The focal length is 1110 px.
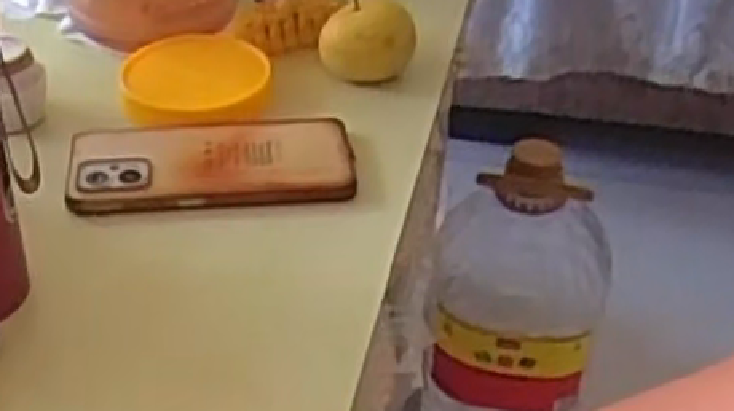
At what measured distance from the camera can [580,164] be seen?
4.697 feet

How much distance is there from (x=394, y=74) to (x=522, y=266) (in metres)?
0.35

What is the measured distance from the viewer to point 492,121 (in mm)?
1442

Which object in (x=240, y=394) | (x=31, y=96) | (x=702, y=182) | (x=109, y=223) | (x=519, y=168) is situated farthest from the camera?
(x=702, y=182)

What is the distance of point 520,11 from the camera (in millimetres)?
1359

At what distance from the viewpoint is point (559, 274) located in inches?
41.05

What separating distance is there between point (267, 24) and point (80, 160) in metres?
0.17

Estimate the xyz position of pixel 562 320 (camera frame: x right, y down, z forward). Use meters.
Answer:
(0.180, 0.110, 1.087)

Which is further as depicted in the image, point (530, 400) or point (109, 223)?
point (530, 400)

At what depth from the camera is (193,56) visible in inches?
27.91

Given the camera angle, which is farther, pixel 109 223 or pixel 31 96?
pixel 31 96

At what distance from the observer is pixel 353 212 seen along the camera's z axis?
61.3 centimetres

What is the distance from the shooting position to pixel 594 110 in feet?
4.73

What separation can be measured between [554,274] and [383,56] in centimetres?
40.3

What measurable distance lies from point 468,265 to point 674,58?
19.64 inches

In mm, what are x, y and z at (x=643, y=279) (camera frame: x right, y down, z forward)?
(337, 93, 1450)

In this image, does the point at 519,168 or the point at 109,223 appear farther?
the point at 519,168

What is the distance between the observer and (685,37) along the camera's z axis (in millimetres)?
1374

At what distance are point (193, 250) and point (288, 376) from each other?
10.1 centimetres

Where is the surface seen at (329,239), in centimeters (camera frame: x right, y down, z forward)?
(-2.1, 1.8, 59.9)

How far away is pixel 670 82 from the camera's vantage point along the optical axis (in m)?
1.39

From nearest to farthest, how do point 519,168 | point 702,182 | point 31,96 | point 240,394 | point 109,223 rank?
point 240,394
point 109,223
point 31,96
point 519,168
point 702,182

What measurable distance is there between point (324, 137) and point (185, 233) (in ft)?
0.34
